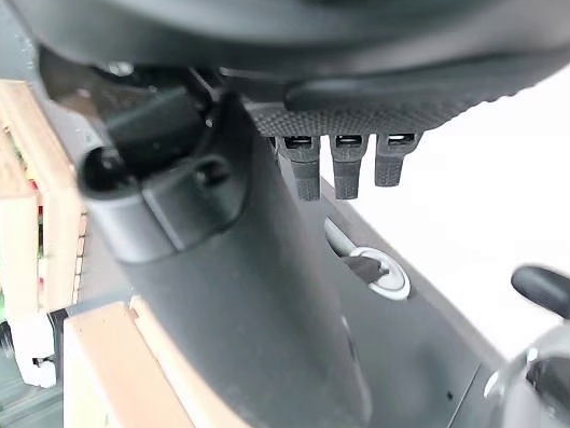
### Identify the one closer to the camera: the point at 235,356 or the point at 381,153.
The point at 235,356.

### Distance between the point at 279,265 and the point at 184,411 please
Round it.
0.37 m.

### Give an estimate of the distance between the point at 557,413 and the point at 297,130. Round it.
0.34 m.

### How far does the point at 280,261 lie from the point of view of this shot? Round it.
0.06 m.

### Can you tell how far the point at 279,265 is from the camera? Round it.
0.06 m.

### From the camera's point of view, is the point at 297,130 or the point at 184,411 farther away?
The point at 184,411.

